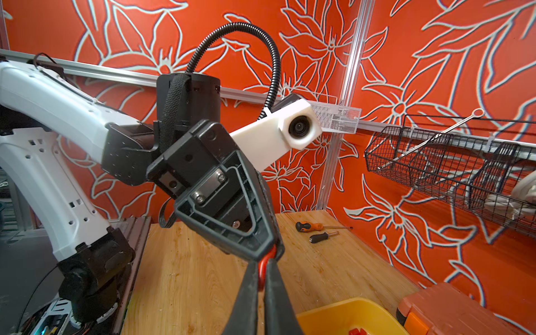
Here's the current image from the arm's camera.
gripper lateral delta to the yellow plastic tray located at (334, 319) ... Right 141 millimetres
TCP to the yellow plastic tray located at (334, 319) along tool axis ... 143 millimetres
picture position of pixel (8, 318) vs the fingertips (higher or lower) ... Lower
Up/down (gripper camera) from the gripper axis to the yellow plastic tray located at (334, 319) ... Down
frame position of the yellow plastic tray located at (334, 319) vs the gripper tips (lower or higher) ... Lower
